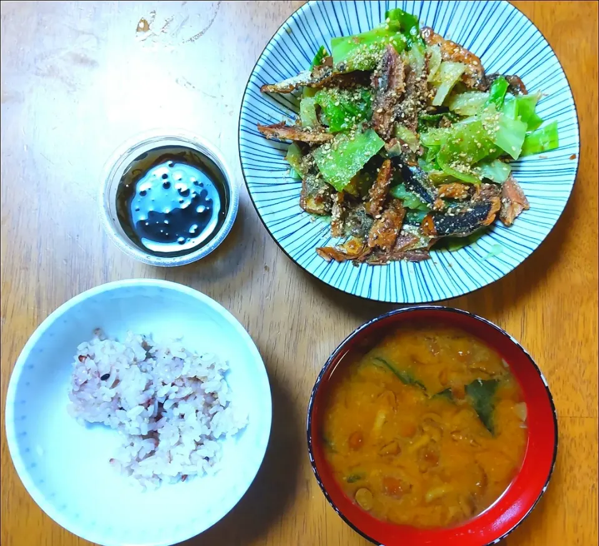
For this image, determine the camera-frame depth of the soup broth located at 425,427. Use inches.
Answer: 15.9
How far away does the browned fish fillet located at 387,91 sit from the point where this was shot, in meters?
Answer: 0.412
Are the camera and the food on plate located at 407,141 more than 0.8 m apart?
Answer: no
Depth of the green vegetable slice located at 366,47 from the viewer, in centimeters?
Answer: 41.5
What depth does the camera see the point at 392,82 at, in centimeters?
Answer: 41.1
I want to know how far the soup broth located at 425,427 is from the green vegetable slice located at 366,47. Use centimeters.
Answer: 18.6
